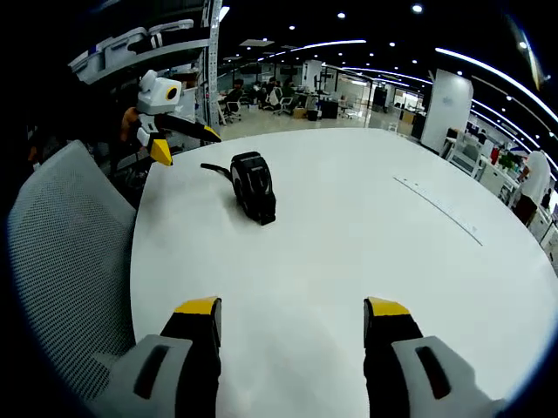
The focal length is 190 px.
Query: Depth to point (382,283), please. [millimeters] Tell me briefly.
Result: Relative to the camera, point (382,283) sits at a depth of 193 mm.
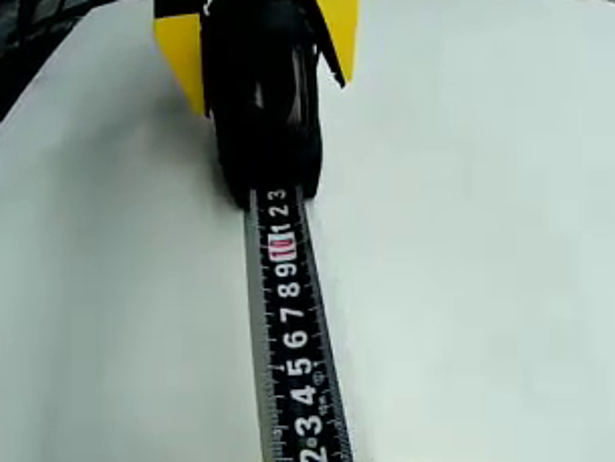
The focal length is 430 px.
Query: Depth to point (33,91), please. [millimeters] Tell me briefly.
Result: Relative to the camera, point (33,91) sits at a depth of 310 mm.
